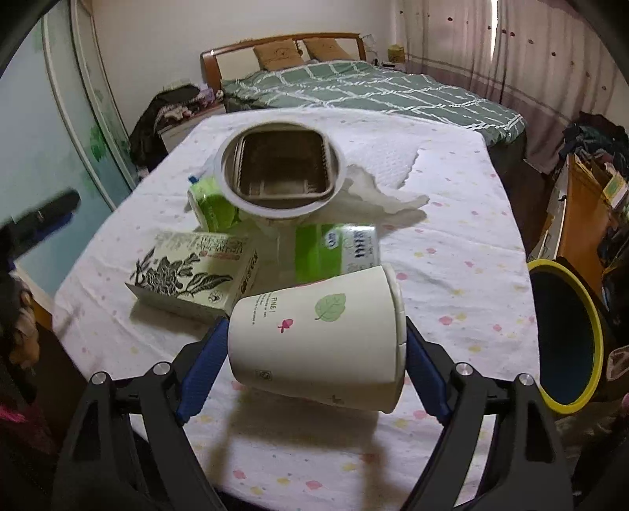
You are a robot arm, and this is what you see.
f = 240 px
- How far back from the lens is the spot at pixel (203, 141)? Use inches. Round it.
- 17in, roughly.
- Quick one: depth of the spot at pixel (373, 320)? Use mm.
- Depth: 95mm.
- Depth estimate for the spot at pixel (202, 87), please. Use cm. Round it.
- Roughly 161cm from the viewpoint.
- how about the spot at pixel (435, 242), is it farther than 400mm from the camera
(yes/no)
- no
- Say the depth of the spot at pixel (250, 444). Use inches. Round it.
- About 5in from the camera.
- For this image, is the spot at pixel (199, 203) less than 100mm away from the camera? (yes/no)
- no
